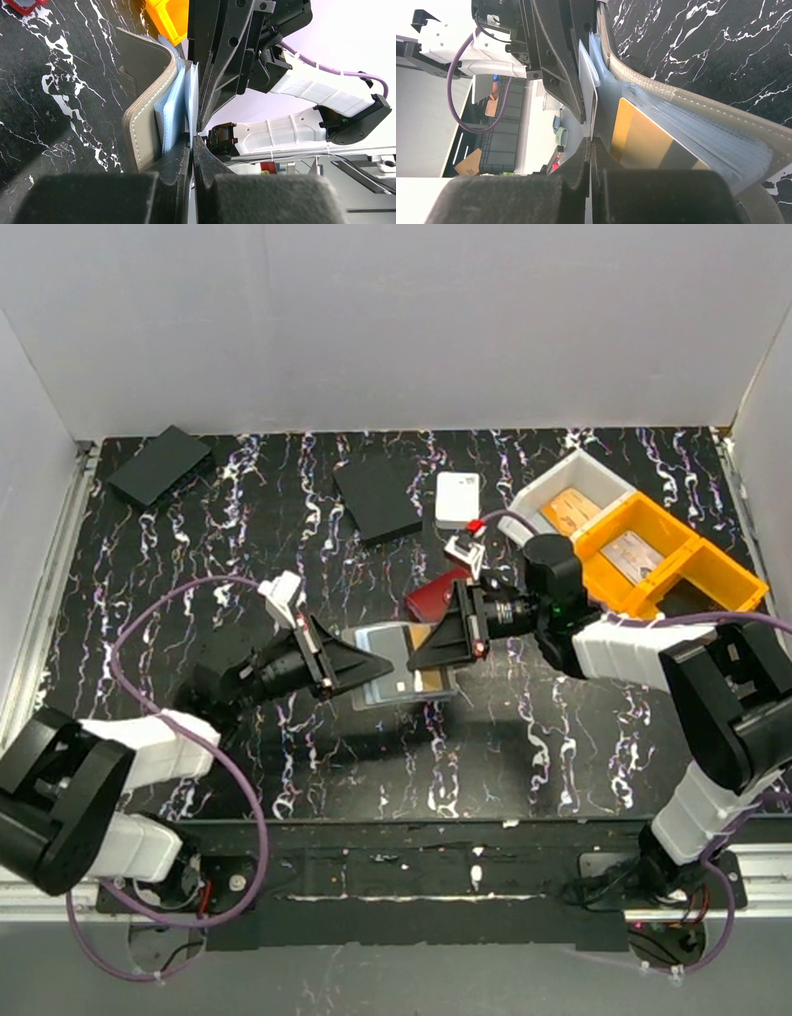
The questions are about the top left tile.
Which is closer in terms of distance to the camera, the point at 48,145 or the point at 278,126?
the point at 48,145

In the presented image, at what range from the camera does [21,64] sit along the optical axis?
18.5 centimetres

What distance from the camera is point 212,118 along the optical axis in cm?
83.7

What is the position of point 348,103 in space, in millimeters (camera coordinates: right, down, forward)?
(270, -19, 350)

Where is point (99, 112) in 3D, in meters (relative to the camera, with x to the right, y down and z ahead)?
(-0.128, -0.003, 0.273)

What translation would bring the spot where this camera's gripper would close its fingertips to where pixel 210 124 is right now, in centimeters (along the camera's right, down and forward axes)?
(7.0, 2.8, 70.2)

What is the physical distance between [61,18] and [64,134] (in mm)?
138

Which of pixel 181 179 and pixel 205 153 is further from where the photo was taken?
pixel 205 153

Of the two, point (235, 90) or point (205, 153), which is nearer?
point (205, 153)

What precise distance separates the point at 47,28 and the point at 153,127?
0.686 ft

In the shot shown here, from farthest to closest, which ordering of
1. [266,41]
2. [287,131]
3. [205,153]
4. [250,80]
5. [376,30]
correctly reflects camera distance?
1. [376,30]
2. [287,131]
3. [250,80]
4. [266,41]
5. [205,153]

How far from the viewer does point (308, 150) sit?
2.622 feet

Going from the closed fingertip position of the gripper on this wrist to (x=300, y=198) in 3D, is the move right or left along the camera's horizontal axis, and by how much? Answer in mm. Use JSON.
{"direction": "right", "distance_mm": 19}

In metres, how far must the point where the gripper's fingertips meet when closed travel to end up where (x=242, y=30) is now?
0.102

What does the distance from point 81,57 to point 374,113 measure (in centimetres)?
47.2

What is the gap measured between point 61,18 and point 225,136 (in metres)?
0.396

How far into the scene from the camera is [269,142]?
47.0cm

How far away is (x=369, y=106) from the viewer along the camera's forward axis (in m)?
0.352

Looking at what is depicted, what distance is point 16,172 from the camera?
16.9 centimetres

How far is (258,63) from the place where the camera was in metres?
0.276

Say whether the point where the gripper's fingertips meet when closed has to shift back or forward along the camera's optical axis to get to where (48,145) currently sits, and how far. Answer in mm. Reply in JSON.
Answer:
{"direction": "forward", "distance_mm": 49}

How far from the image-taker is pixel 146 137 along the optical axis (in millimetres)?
89

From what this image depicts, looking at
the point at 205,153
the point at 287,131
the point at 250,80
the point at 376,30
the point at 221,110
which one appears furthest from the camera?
the point at 221,110

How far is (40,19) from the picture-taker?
0.209 metres

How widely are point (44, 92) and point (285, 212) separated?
0.242 metres

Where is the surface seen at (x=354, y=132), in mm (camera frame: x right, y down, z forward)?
(312, 36, 387)

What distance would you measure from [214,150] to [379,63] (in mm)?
583
